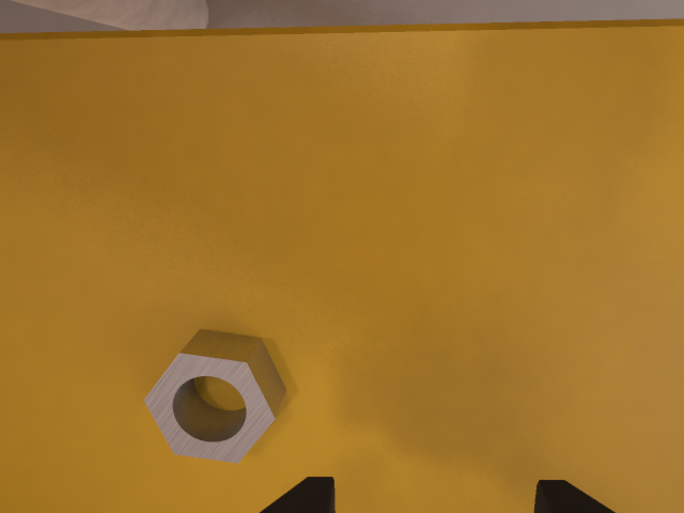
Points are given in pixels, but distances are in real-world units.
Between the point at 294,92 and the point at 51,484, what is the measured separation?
0.151 meters

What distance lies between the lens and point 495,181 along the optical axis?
15.5 cm

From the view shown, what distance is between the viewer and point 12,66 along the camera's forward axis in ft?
0.523

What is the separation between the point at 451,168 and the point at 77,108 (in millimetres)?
103

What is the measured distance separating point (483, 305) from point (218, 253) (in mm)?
78

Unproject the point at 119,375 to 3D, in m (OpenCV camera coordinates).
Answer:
(-0.069, 0.037, 0.182)

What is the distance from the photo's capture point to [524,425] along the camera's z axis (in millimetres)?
173

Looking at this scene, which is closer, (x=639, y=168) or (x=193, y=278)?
(x=639, y=168)

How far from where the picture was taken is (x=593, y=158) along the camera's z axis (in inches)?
5.91

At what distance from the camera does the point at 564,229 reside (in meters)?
0.156

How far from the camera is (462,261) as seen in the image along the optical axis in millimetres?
161

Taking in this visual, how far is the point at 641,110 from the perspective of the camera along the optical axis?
5.74 inches

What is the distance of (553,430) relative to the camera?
0.173 m

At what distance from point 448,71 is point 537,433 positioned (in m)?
0.112

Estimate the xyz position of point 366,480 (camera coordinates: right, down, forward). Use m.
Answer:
(0.008, 0.072, 0.184)

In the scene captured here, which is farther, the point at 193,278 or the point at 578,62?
the point at 193,278

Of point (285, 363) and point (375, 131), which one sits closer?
point (375, 131)
